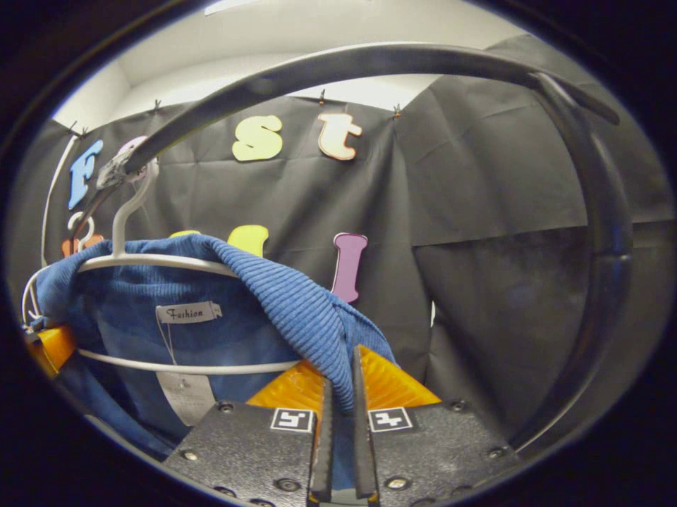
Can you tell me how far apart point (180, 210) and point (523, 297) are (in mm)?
932

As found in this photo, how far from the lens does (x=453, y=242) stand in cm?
55.4

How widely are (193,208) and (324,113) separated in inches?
22.90

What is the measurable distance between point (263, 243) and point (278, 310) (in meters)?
0.607

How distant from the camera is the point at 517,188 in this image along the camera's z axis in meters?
0.356

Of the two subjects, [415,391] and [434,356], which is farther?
[434,356]

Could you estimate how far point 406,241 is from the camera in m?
0.706

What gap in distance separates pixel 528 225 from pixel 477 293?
0.230 metres

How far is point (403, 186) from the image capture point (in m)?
0.720

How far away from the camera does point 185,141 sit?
1.860ft

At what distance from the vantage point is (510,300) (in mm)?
399

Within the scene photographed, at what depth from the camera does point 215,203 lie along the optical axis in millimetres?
612

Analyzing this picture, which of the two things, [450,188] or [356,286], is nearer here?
[450,188]

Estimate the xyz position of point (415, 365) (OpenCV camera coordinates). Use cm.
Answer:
(28.4, 44.9, 71.5)

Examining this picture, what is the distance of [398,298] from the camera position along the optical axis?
2.340 feet

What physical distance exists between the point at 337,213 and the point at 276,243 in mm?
212

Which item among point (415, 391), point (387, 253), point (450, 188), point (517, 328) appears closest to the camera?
point (415, 391)

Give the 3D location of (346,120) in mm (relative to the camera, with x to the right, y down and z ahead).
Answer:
(32, -554, 717)

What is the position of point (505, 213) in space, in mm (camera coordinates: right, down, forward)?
(353, -106, 397)

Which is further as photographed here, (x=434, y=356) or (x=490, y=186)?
(x=434, y=356)

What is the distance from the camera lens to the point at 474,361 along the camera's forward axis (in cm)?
50.7

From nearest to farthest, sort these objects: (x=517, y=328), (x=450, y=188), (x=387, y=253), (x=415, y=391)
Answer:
(x=415, y=391) → (x=517, y=328) → (x=450, y=188) → (x=387, y=253)

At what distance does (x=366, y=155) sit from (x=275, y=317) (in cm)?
76.3
